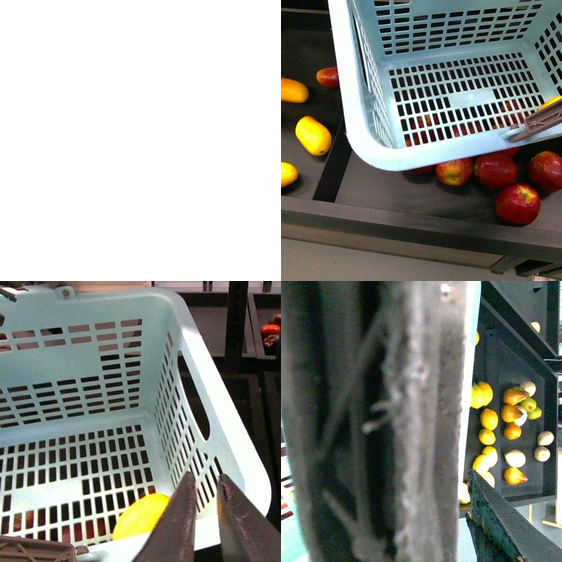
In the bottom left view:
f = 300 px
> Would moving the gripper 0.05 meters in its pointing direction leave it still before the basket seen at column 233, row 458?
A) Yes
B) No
A
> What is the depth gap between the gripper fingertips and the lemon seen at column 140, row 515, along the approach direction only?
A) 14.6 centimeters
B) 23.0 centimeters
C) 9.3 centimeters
A
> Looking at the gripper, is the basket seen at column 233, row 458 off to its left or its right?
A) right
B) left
A
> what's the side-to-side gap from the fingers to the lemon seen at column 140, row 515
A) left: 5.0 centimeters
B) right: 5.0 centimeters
A
